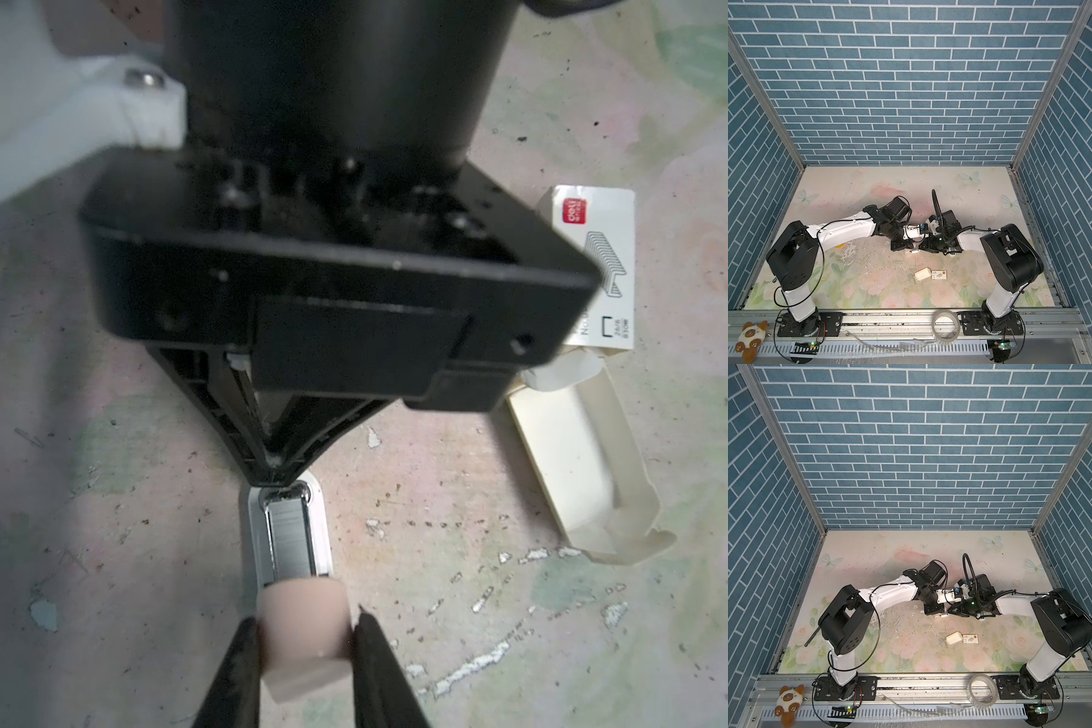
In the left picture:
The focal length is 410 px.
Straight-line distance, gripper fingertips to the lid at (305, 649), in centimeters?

0.8 centimeters

